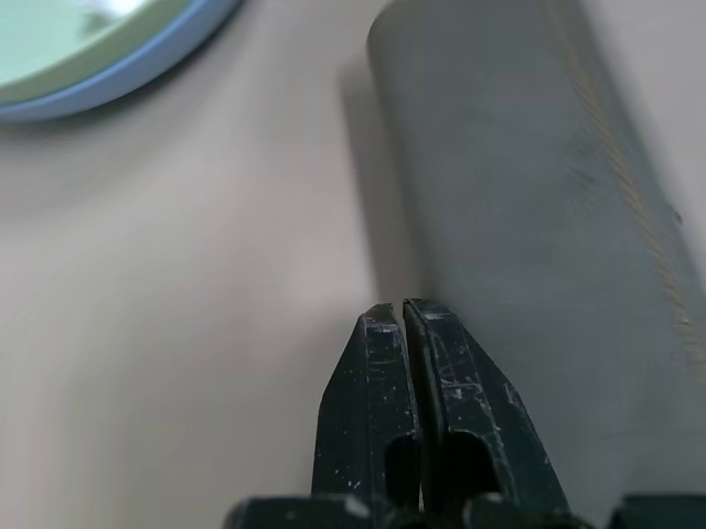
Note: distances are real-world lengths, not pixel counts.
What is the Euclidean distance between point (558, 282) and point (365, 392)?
51 mm
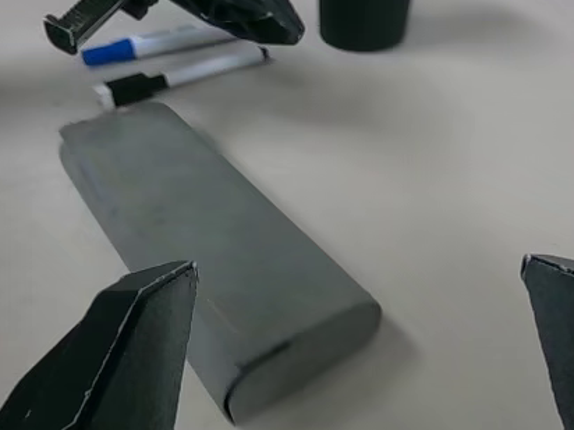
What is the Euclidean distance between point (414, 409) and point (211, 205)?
106 mm
